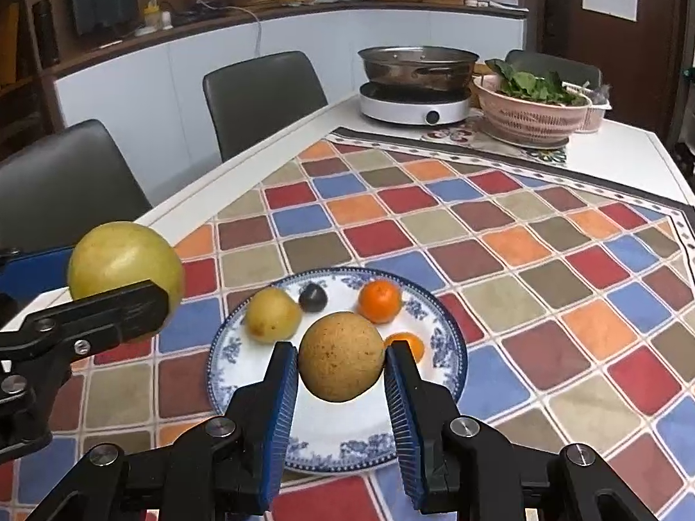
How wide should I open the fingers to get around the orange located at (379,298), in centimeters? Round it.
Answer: My estimate is 4cm.
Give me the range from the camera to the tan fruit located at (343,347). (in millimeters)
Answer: 114mm, roughly.
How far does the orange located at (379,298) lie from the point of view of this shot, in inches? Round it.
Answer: About 14in from the camera.
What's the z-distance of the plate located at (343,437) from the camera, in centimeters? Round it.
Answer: Somewhere near 26cm.
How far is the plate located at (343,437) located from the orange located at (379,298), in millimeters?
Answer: That's roughly 127mm.
